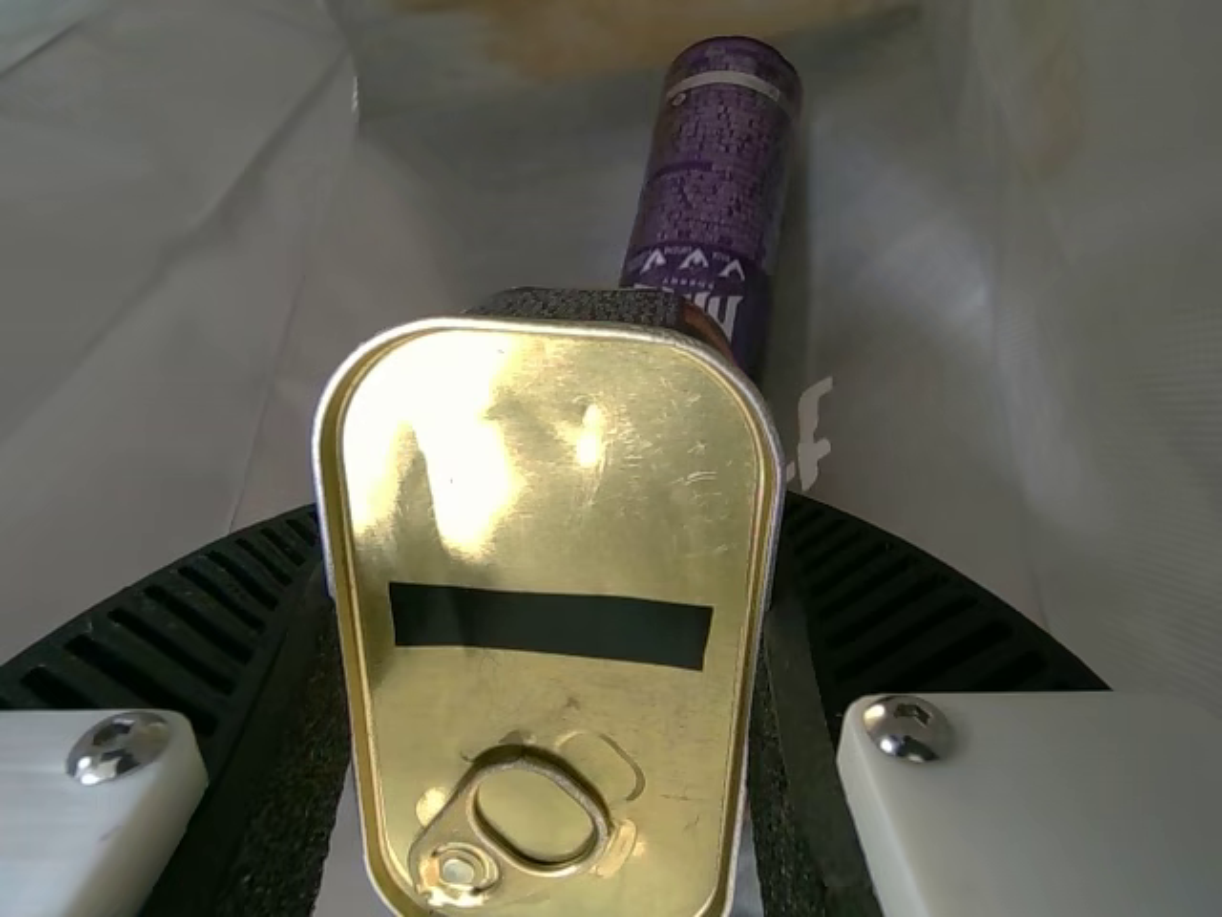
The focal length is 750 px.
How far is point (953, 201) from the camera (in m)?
0.294
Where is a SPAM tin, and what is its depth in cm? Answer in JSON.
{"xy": [554, 709], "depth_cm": 9.8}
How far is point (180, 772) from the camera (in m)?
0.062
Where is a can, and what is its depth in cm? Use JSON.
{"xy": [716, 182], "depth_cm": 25.0}
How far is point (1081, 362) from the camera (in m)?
0.258
